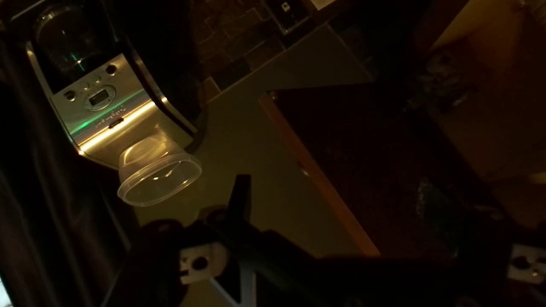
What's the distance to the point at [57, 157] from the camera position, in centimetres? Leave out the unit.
66.1
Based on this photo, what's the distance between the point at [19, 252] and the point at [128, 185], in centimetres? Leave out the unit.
29.9
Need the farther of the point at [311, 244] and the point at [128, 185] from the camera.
point at [311, 244]
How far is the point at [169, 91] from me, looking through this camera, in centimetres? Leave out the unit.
68.7
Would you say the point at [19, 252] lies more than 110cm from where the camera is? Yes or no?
No.
